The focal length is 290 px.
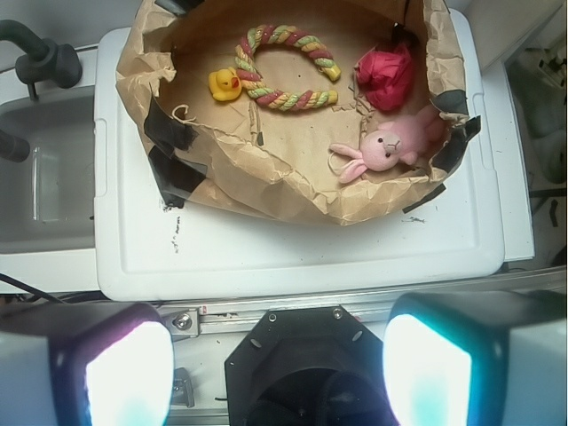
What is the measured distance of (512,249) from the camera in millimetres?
275

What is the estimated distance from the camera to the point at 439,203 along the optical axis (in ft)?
0.923

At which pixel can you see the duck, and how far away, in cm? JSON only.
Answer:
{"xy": [224, 84], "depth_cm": 27.5}

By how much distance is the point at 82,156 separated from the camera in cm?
30.0

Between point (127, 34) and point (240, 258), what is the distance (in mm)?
276

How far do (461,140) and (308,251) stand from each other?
157 millimetres

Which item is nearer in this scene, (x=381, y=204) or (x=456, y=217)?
(x=381, y=204)

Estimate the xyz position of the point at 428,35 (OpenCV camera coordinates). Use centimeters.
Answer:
(11.3, -13.0, 19.8)

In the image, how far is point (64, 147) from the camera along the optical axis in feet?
0.991

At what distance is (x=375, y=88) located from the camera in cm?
27.6

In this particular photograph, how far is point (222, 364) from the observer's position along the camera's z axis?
27.6 centimetres

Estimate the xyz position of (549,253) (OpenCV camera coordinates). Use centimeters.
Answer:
(28.9, 3.7, 27.4)

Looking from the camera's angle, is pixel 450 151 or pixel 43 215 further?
pixel 43 215

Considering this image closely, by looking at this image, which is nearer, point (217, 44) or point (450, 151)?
point (450, 151)

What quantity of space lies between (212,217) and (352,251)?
0.140 meters

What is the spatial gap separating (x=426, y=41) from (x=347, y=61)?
0.342 ft

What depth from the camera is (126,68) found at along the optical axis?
20.0cm

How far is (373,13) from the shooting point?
0.276 metres
